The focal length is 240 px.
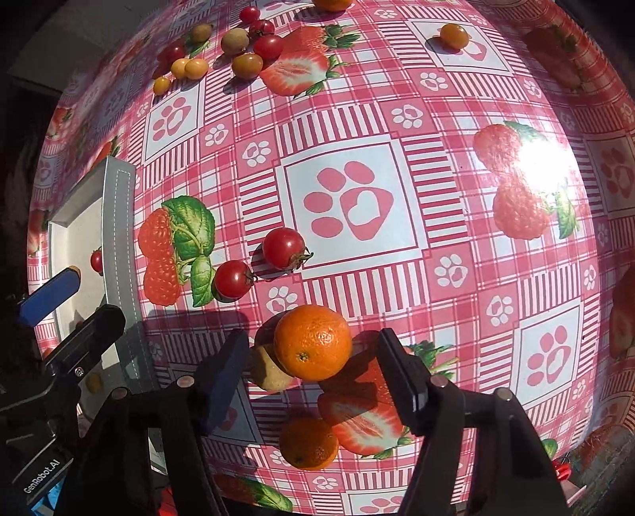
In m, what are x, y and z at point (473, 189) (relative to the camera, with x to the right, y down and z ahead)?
(0.093, -0.047, 0.112)

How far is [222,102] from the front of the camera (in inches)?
5.81

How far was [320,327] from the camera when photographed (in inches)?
4.27

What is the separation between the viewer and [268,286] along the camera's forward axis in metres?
0.144

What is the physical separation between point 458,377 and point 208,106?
0.858 ft

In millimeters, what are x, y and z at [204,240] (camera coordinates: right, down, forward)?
(-72, -20, 153)

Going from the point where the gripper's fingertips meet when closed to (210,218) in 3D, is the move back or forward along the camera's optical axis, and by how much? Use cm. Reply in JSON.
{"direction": "forward", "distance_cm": 2.2}

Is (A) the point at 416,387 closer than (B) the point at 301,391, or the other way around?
(A) the point at 416,387

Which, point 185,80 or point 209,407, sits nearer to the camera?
point 209,407

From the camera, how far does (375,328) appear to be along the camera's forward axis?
5.06 inches

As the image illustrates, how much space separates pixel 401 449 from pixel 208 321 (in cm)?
16.0

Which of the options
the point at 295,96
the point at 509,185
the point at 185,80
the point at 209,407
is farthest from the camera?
the point at 185,80

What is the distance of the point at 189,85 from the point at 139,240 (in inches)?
5.88

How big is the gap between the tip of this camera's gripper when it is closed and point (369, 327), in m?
0.031

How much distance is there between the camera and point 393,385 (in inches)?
3.43

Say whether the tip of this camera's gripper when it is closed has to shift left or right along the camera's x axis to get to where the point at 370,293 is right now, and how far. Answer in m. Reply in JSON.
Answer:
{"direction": "right", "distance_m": 0.031}

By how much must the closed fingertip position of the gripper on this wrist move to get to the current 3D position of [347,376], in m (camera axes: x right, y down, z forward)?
(0.020, 0.026, 0.004)

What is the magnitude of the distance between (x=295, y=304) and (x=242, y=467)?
0.164 m

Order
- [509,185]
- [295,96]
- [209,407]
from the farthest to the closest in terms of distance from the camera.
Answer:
[295,96], [509,185], [209,407]

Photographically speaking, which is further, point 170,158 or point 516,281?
point 170,158

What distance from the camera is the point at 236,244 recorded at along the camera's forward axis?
0.147m

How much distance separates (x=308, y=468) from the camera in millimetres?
112

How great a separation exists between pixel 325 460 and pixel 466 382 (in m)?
0.097

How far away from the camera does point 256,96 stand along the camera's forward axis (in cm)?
14.1

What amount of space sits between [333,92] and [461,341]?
172 millimetres

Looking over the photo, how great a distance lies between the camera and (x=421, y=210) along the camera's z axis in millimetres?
121

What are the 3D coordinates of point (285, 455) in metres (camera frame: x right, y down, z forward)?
(-0.016, 0.112, 0.117)
